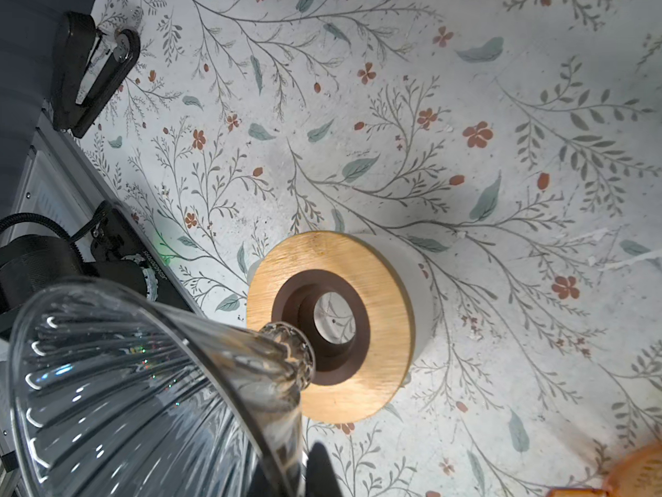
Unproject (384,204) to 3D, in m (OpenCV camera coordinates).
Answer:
(0.039, -0.031, 0.275)

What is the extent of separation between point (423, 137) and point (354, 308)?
0.14m

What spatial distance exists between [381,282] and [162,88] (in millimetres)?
334

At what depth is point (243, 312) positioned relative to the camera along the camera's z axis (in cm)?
33.7

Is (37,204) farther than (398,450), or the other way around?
(37,204)

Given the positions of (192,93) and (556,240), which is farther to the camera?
(192,93)

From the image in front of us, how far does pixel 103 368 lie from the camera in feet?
0.36

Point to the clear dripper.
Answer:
[137,418]

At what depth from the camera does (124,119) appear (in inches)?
15.71

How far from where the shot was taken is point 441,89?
256mm

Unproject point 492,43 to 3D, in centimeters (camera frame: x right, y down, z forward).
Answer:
(10.2, -12.3, 24.3)

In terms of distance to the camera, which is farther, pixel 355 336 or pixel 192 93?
pixel 192 93

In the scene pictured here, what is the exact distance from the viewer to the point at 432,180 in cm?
26.1

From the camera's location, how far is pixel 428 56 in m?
0.26

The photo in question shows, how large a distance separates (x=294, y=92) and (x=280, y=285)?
0.582 feet

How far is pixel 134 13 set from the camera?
383mm

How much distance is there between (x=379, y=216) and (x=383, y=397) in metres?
0.14

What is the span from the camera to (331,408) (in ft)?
0.62
